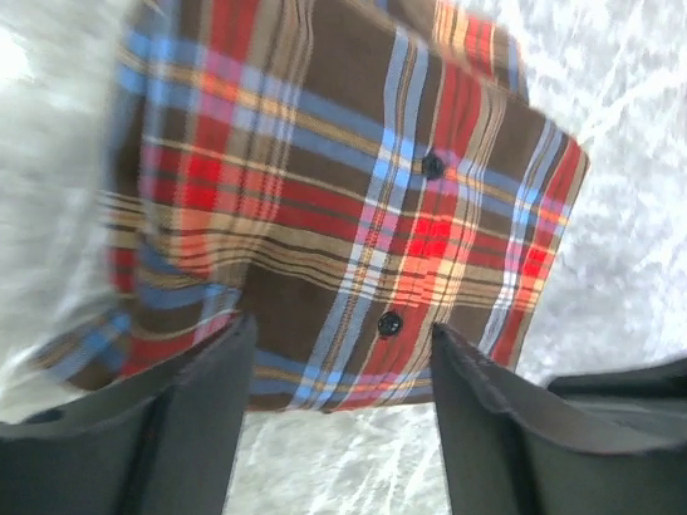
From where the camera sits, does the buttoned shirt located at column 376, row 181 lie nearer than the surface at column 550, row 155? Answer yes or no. Yes.
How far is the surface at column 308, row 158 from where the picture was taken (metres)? 0.222
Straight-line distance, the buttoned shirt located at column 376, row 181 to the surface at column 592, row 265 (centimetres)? 29.3
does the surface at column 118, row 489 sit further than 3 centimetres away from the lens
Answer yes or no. Yes.
